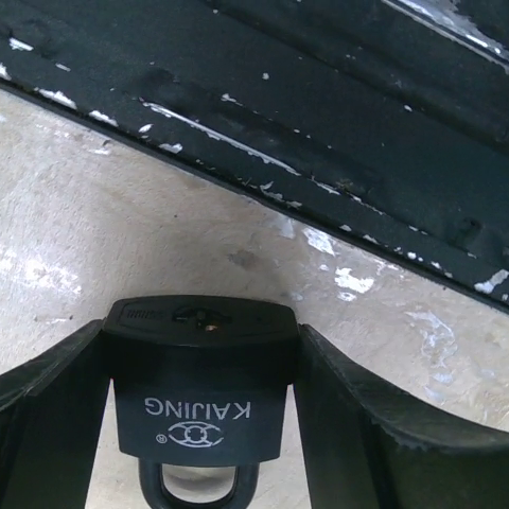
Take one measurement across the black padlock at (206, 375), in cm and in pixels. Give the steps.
Real size ≈ 5.1 cm
Edge pixels: (196, 296), (219, 465)
Size in the image = √((219 - 196)² + (465 - 296)²) = 171 px
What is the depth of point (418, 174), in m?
0.135
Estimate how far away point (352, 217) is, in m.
0.140
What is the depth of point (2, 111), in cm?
13.1
